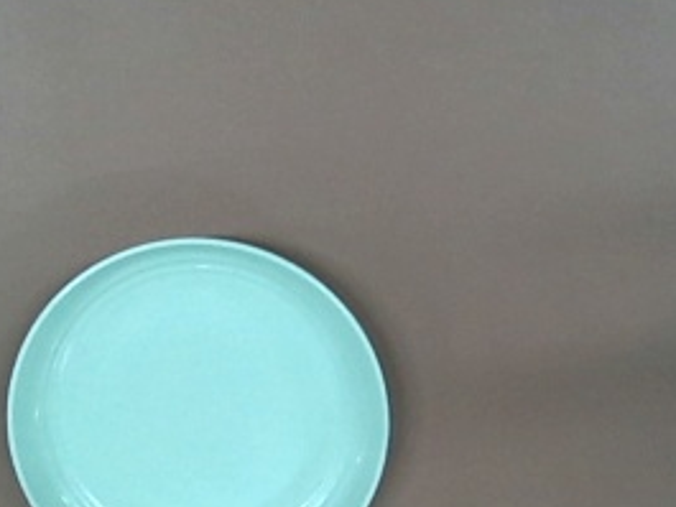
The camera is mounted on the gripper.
> depth of the spot at pixel 358,138
a) 223 centimetres
b) 51 centimetres
c) 107 centimetres
b
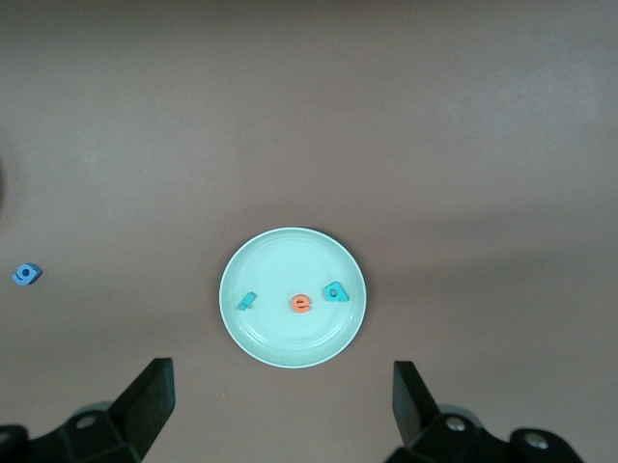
> depth of the spot at pixel 117,125
a) 193 centimetres
b) 98 centimetres
c) 49 centimetres
c
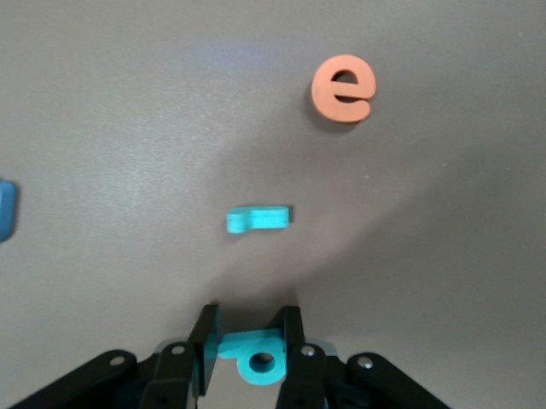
> depth of the spot at pixel 478,288
a) 7 centimetres
b) 2 centimetres
c) 15 centimetres
d) 4 centimetres
c
